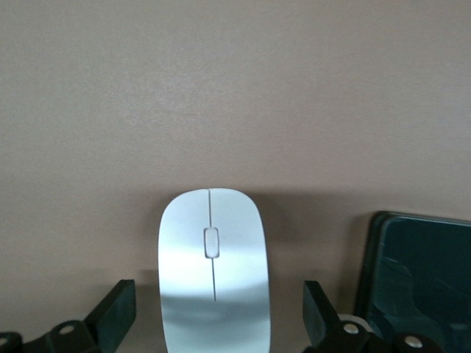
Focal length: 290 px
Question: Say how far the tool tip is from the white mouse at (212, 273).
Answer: That's about 21 millimeters.

